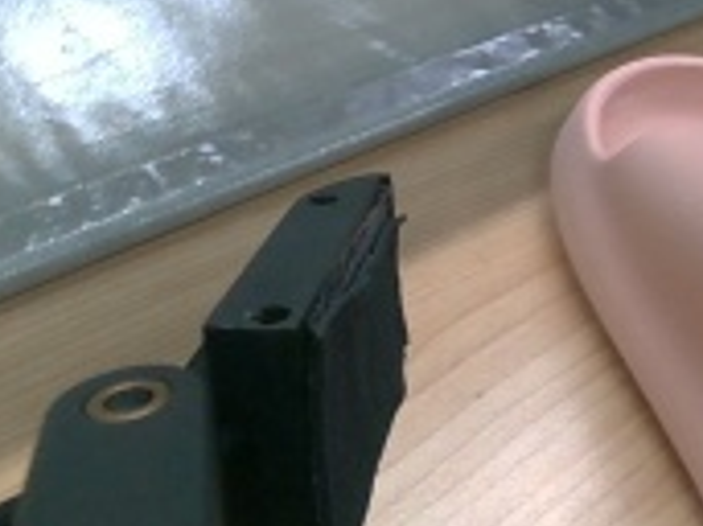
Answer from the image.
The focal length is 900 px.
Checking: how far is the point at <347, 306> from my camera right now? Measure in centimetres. 8.8 centimetres.
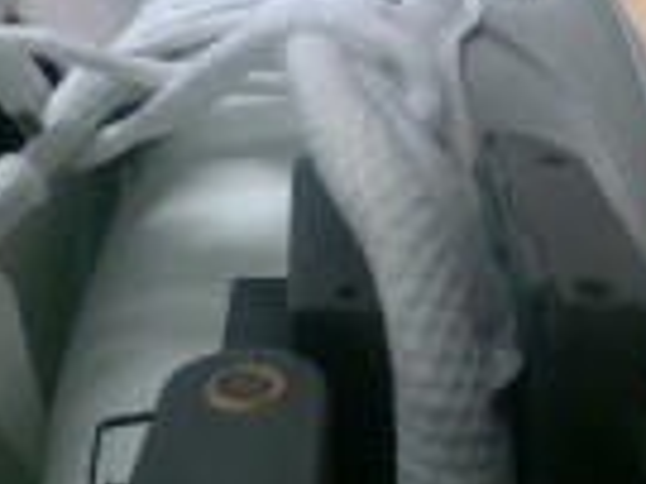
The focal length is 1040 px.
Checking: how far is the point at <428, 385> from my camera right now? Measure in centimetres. 7.9 centimetres.
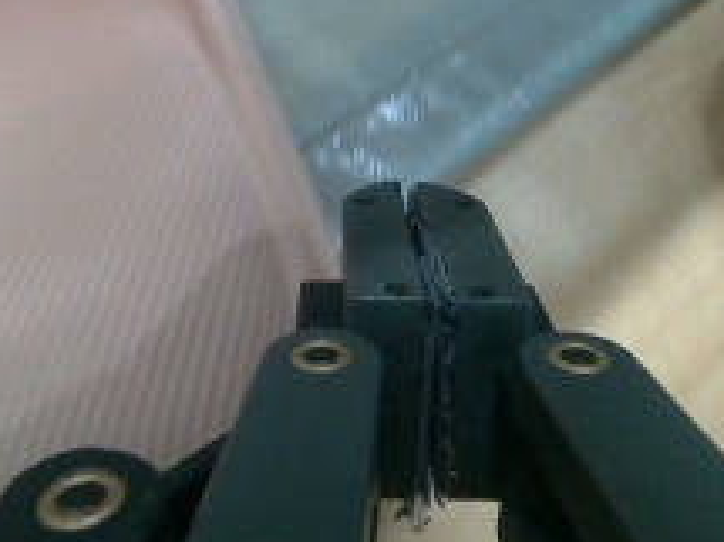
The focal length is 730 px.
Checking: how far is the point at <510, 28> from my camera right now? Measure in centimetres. 19.0 centimetres.
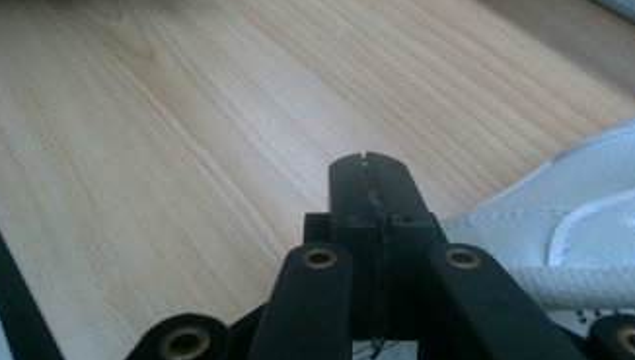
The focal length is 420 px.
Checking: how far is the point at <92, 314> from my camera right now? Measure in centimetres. 16.7 centimetres.
